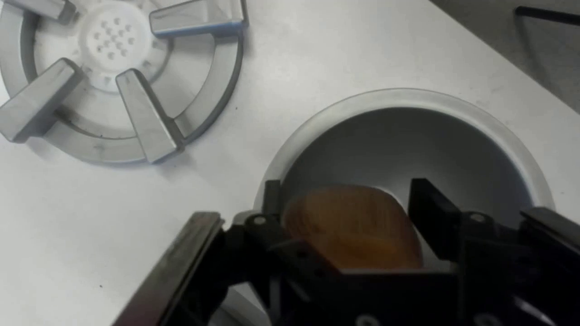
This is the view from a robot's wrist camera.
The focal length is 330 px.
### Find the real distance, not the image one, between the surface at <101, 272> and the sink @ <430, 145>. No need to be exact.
0.21 m.

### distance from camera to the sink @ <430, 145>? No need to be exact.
0.20 m.

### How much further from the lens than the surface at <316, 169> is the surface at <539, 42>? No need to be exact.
0.49 m.

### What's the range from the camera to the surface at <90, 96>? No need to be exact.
0.19 m.

